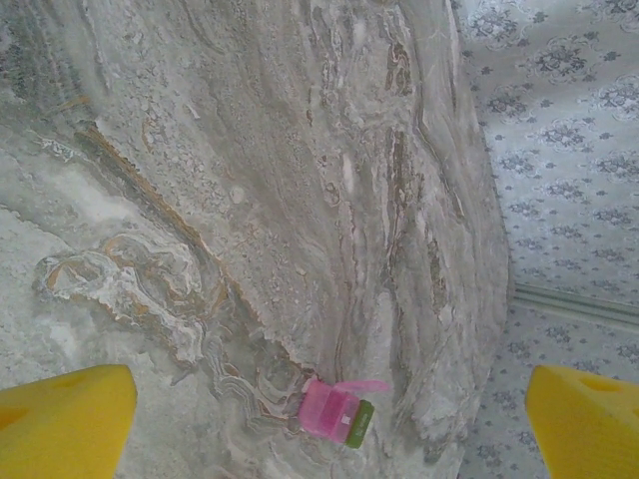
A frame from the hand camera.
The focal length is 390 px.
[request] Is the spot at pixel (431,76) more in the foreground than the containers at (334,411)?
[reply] no
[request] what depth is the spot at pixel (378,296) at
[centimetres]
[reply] 39.6 centimetres
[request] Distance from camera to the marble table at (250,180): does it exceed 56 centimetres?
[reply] no
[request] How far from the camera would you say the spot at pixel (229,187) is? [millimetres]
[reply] 234 millimetres
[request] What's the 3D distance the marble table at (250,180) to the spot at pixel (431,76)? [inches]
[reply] 10.6 inches
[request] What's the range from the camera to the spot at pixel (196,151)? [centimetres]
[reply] 21.3 centimetres
